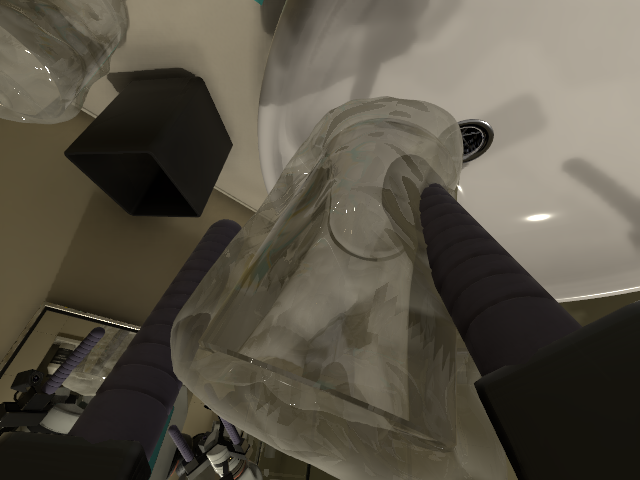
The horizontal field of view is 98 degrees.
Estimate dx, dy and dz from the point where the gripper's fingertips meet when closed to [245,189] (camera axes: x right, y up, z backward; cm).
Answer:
(-10.9, 7.3, -25.0)

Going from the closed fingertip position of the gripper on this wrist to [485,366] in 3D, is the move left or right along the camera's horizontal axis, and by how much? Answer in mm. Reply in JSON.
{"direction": "right", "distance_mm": 23}

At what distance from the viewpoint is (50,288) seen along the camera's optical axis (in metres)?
0.244

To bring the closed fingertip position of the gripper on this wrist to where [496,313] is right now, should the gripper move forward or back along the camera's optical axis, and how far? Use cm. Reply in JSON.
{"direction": "back", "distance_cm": 9.6}

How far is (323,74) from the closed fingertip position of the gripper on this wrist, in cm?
14.7

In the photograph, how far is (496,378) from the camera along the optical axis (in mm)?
40

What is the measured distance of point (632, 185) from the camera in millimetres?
301

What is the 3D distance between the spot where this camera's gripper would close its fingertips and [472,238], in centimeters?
8.5

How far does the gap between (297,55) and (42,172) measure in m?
0.278

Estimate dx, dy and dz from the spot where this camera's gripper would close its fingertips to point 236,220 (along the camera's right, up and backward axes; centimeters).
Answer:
(-12.4, 3.0, -25.9)

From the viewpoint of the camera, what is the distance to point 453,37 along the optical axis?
0.229 metres

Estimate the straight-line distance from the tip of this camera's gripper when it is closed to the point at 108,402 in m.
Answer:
0.101

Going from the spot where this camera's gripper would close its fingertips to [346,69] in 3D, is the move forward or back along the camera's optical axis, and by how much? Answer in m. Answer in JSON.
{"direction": "forward", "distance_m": 0.086}

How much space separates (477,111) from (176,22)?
0.967 feet

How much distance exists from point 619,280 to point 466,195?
196mm

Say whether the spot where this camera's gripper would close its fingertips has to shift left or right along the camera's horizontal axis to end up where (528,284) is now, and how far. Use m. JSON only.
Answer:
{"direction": "right", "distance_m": 0.032}

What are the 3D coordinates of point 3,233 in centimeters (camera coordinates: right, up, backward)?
(-27.0, 0.6, -23.6)

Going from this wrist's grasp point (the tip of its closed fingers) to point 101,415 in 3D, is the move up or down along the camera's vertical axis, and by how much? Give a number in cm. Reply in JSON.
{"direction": "down", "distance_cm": 3.4}

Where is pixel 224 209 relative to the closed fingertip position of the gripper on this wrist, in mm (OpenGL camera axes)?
(-139, 45, -251)

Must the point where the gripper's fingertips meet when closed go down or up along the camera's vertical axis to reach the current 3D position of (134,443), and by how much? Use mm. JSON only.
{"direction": "down", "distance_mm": 37}
